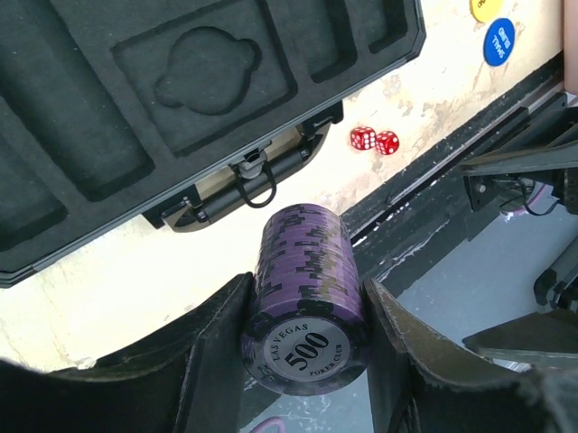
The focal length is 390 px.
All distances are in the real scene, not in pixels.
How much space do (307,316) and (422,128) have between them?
34.2 cm

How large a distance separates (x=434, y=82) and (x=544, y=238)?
39.1 centimetres

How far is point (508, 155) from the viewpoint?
173 mm

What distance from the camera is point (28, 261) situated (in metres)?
0.227

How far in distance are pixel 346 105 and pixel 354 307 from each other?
26.8 cm

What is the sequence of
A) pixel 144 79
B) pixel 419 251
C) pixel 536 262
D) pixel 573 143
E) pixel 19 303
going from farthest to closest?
pixel 536 262 → pixel 419 251 → pixel 19 303 → pixel 144 79 → pixel 573 143

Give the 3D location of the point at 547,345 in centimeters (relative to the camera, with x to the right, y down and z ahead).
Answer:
(12.5, 6.3, 17.5)

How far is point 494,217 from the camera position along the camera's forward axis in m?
0.514

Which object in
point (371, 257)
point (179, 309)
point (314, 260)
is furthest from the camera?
point (371, 257)

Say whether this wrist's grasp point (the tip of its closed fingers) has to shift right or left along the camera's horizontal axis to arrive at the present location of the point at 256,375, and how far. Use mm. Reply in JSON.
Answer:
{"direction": "left", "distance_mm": 18}

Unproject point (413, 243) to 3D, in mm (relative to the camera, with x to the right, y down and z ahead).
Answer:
(149, 32, 453)

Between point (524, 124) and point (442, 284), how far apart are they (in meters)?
0.234

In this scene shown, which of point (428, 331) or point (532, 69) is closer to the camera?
point (428, 331)

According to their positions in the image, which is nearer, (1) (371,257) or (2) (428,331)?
(2) (428,331)

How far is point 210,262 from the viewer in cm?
34.2

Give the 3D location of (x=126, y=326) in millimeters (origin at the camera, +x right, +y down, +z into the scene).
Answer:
(-130, 89, 328)

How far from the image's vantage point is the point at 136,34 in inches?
8.55

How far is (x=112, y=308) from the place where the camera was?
0.316 metres

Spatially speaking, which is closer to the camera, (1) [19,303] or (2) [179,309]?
(1) [19,303]

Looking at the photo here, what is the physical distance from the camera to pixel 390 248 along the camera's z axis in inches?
17.23

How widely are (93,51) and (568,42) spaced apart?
52.1cm

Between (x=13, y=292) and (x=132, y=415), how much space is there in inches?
11.09

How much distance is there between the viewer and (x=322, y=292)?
0.369 ft

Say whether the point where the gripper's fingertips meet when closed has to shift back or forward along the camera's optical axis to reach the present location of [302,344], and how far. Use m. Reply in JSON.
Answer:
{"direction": "back", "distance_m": 0.034}

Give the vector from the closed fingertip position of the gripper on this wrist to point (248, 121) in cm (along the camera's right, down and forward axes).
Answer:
(-3.3, -8.6, 10.7)

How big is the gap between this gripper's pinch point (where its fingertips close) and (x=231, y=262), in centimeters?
21.3

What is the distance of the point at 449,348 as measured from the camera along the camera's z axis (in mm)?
76
